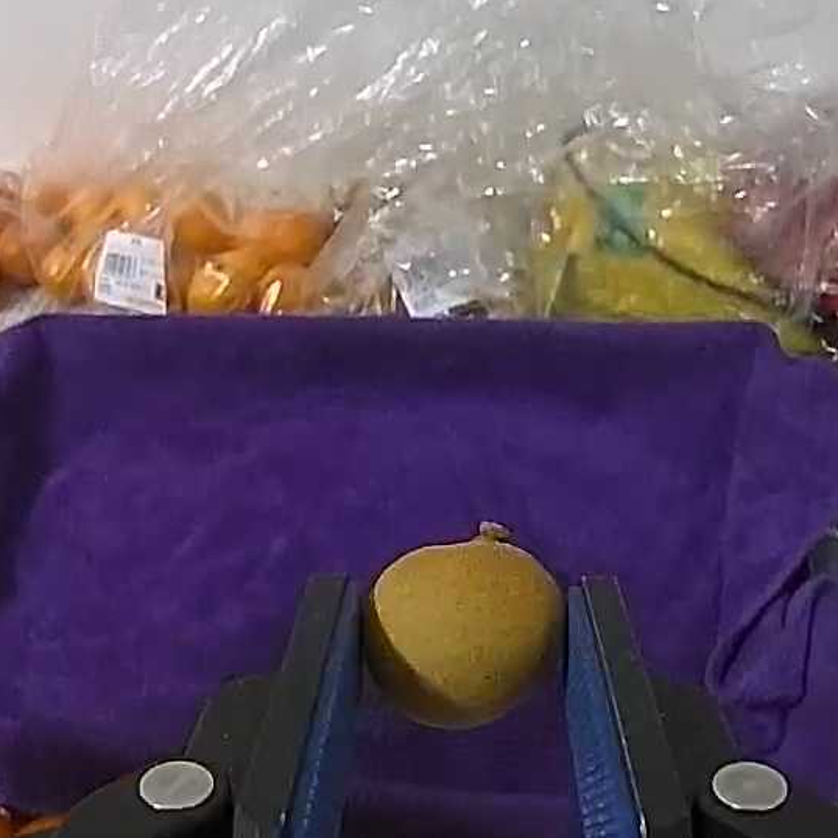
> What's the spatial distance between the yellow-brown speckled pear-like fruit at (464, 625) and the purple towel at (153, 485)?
approximately 28.9 centimetres
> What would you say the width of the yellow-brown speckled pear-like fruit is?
approximately 2.5 centimetres
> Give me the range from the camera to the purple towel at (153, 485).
approximately 37.4 centimetres
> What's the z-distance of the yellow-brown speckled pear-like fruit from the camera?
approximately 11.4 centimetres
